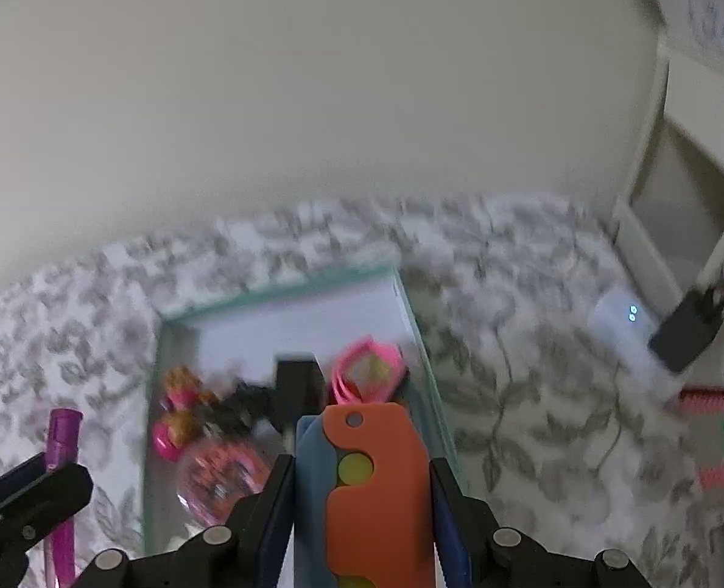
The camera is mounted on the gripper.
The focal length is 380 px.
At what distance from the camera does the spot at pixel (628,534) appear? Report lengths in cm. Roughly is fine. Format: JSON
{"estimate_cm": 18}
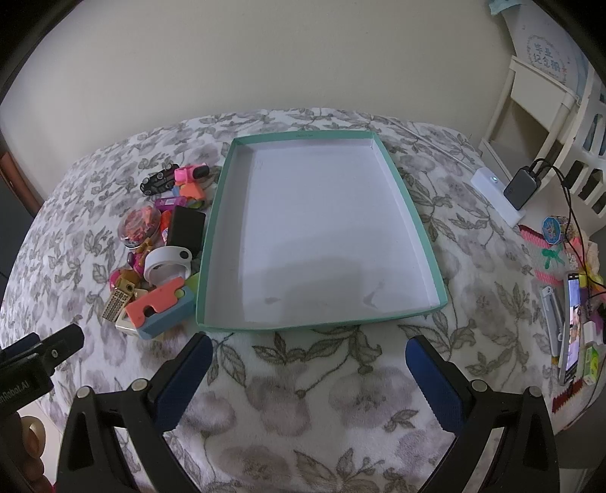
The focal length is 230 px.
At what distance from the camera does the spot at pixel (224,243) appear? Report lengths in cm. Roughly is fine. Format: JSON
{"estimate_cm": 25}
